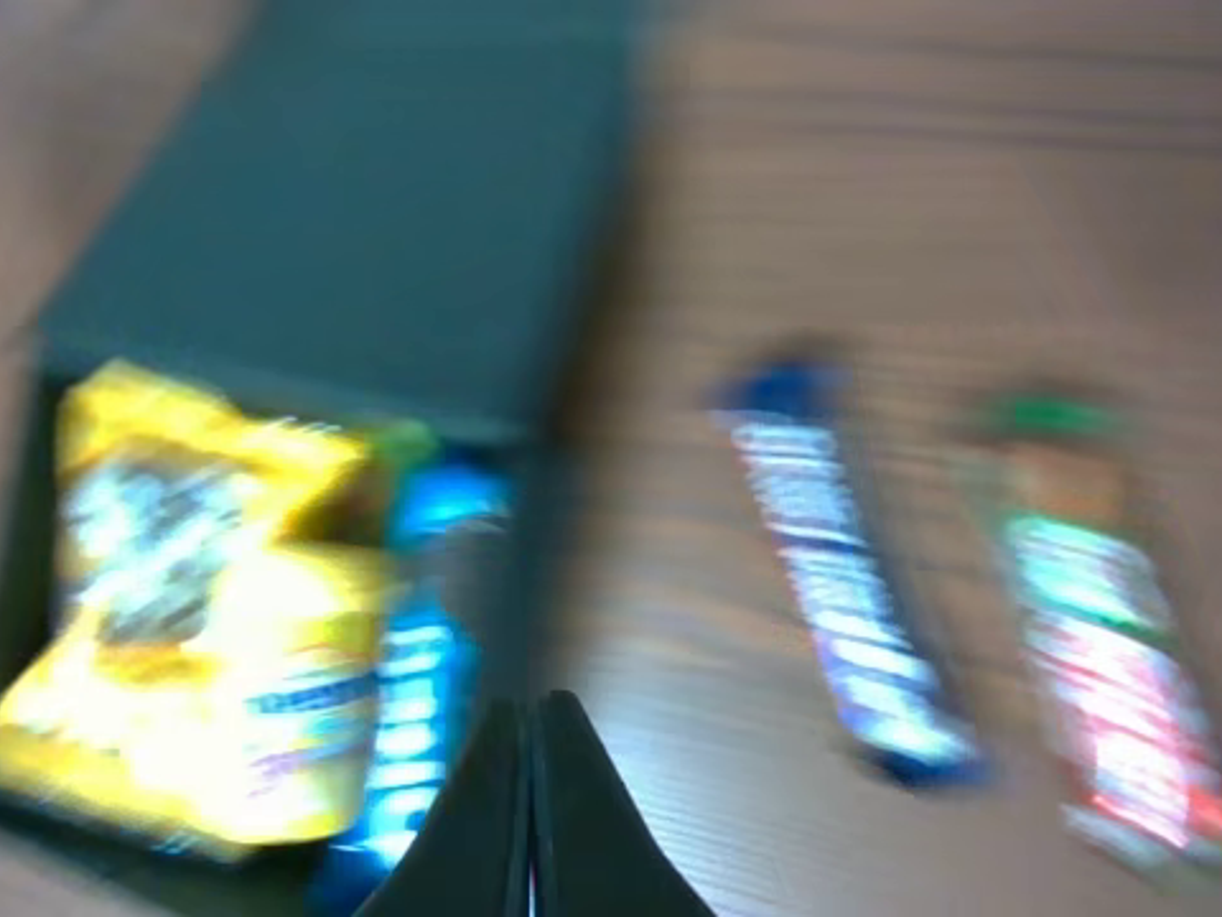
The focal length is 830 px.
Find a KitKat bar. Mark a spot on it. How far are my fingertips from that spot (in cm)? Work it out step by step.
Where the fingertips would meet: pixel (517, 758), depth ≈ 9.5 cm
KitKat bar: pixel (1151, 811), depth ≈ 23.1 cm
Forward = object depth − fingertip depth = 23.1 − 9.5 = 13.6 cm
Right of the fingertips ≈ 17.9 cm
Down from the fingertips ≈ 6.6 cm
Distance = √(forward² + right² + down²) = √(13.6² + 17.9² + 6.6²) = 23.4 cm
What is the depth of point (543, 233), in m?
0.275
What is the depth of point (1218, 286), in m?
0.253
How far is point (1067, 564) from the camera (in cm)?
24.2
